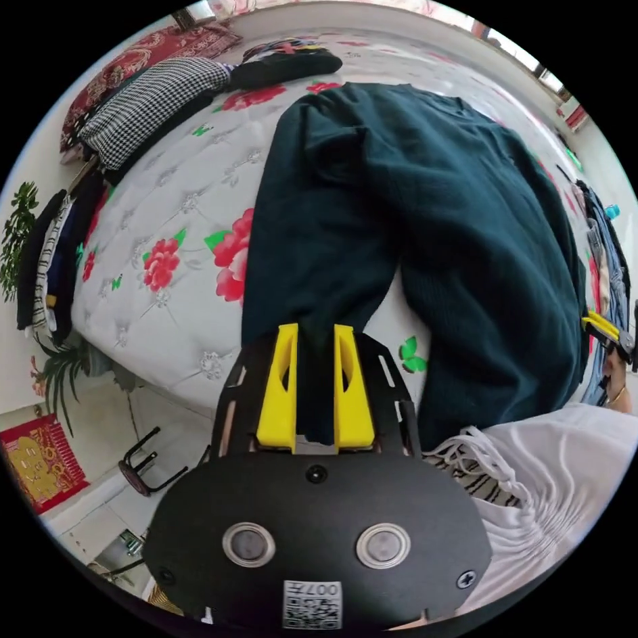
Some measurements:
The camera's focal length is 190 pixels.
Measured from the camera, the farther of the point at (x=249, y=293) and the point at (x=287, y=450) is the point at (x=249, y=293).
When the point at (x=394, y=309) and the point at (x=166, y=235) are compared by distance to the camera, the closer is the point at (x=394, y=309).
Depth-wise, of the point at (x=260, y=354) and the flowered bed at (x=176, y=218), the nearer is the point at (x=260, y=354).
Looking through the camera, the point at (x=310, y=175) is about 182 mm away.
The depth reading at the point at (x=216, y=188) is 192 mm.
